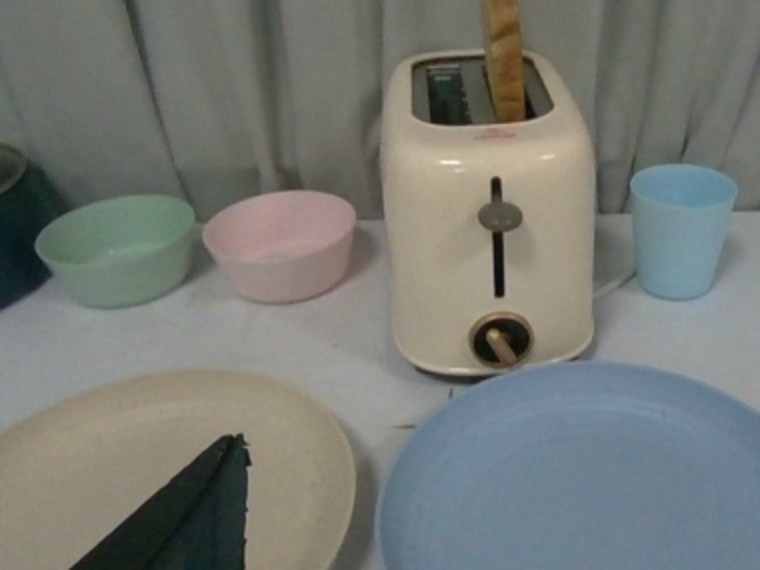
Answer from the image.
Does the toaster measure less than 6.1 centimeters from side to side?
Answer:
No.
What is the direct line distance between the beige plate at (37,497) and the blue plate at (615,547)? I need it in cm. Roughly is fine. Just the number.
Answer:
31
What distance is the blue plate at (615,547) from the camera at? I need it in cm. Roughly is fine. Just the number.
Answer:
40
